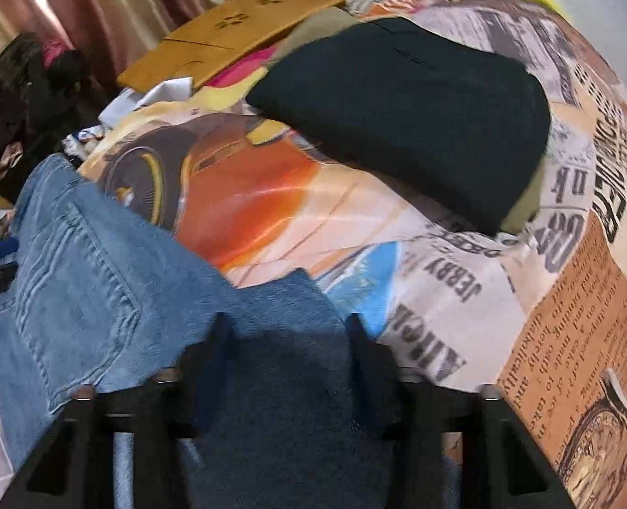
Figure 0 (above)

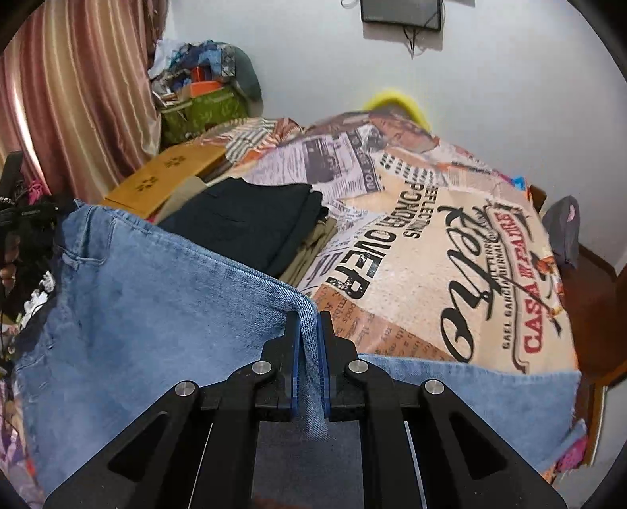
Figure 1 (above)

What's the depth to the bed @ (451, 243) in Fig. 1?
297 millimetres
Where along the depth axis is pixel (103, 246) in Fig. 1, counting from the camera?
170 millimetres
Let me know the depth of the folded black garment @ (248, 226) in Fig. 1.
327 millimetres
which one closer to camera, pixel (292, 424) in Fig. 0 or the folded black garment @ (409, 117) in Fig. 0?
Pixel (292, 424) in Fig. 0
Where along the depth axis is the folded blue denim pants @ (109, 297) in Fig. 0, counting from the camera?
128 millimetres
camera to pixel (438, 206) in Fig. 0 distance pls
179 millimetres
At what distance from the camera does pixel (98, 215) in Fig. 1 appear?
194 millimetres
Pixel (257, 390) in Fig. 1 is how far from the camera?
68 millimetres
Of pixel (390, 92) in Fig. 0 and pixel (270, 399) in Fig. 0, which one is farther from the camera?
Pixel (390, 92) in Fig. 0
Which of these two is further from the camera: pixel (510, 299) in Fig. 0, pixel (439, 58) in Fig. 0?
Pixel (439, 58) in Fig. 0
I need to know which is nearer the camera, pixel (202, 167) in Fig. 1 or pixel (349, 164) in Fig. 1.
Pixel (349, 164) in Fig. 1
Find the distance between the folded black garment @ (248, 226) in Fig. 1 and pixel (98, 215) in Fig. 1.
202 millimetres
